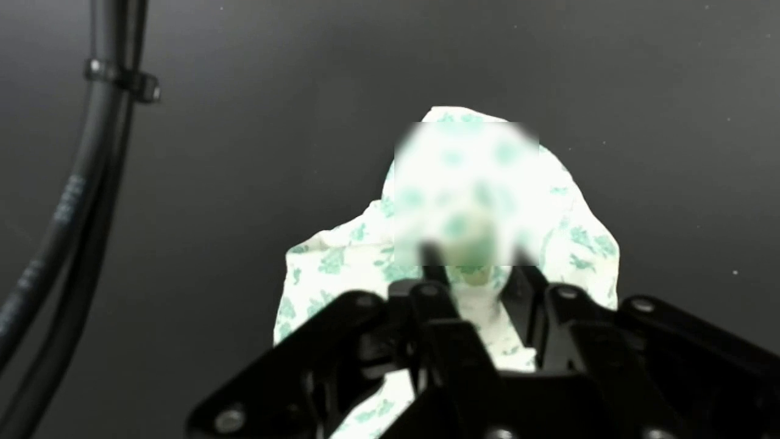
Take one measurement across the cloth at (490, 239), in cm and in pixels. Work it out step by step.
Actual size ≈ 14.7 cm
Endpoints: (345, 222), (618, 254)
Size in the image = sqrt((618 - 345)^2 + (254 - 222)^2) = 275 px
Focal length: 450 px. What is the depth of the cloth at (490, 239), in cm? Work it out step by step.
Depth = focal length * actual size / size in the image = 450 * 14.7 / 275 = 24.1 cm
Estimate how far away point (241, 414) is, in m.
0.081
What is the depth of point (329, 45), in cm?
22.9
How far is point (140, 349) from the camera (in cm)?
26.6
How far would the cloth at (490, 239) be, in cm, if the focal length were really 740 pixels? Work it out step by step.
Depth = focal length * actual size / size in the image = 740 * 14.7 / 275 = 39.6 cm
